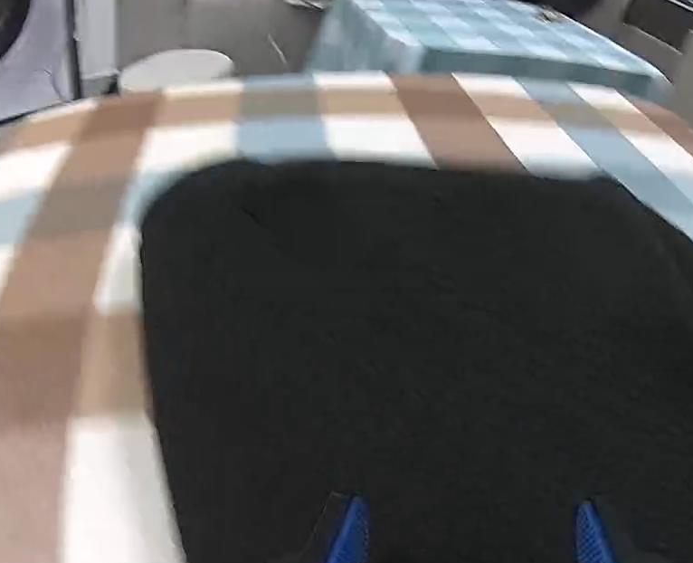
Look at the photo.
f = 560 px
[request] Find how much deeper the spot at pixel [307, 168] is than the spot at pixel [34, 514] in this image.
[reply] about 101 mm
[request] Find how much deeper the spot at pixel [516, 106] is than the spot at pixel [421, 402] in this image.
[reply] about 293 mm
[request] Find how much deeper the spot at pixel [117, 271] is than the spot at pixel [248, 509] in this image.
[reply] about 127 mm
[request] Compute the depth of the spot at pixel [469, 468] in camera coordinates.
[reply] about 166 mm
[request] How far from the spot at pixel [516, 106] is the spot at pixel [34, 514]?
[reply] about 472 mm
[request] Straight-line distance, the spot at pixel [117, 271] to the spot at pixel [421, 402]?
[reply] about 182 mm
